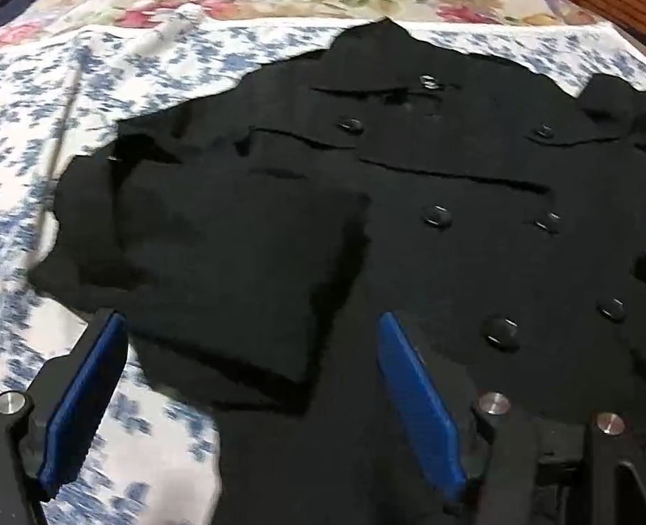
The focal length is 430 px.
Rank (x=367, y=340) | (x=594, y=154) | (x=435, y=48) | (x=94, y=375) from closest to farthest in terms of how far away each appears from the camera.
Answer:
1. (x=94, y=375)
2. (x=367, y=340)
3. (x=594, y=154)
4. (x=435, y=48)

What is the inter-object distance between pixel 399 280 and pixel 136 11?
62.7 cm

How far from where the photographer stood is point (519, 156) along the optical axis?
13.50 inches

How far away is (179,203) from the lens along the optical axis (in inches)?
8.62

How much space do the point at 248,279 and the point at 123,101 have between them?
0.934ft

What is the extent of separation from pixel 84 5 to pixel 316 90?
59.1 centimetres

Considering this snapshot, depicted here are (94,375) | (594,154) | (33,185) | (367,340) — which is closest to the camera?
(94,375)

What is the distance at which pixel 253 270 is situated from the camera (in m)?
0.200

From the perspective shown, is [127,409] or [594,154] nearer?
[127,409]

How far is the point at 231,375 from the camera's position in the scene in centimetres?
18.5

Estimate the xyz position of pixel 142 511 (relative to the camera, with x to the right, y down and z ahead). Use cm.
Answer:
(-6.5, 10.0, 13.9)

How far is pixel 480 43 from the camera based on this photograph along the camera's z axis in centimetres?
56.1

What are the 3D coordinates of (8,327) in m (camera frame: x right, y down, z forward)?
(-0.165, 0.040, 0.187)

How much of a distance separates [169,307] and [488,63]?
0.450m

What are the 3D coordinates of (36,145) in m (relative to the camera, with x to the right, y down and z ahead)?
(-0.250, -0.099, 0.314)

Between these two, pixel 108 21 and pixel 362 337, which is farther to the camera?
pixel 108 21

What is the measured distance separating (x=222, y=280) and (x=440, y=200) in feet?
0.515

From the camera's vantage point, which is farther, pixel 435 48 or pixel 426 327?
pixel 435 48

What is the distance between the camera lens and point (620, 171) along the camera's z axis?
1.038ft

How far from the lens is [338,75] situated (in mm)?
400

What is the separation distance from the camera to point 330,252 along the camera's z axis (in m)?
0.216

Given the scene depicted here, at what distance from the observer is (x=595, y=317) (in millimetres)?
223

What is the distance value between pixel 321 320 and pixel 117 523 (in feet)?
0.420
